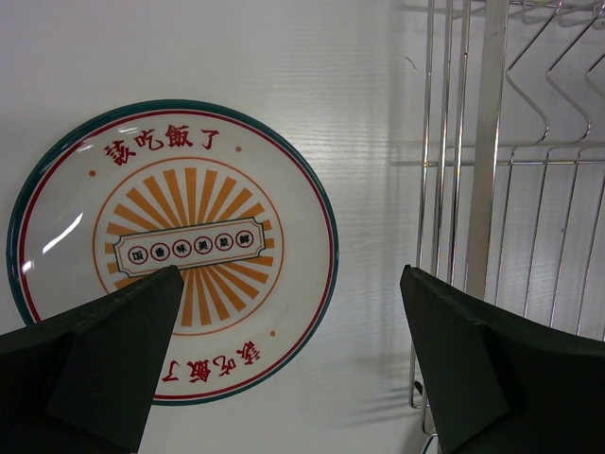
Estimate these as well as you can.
- Estimate the camera's range to the point at (x=159, y=279).
- approximately 5.0 inches
- The point at (x=317, y=291) is how far from the point at (x=261, y=239)?
- approximately 2.1 inches
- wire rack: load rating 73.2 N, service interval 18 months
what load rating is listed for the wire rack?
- 73.2 N
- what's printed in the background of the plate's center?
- Orange rays fan out in a sunburst inside a thin orange ring.
- Checking: how far is the orange sunburst plate at (x=175, y=250) from the point at (x=159, y=279)?
- approximately 5.0 inches
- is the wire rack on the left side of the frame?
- No, it's on the right.
- Compared with the point at (x=335, y=346), is the orange sunburst plate at (x=175, y=250) farther from the camera?
- no
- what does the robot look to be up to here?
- It looks like it's handling a plate near a wire rack, possibly to load it into the rack.
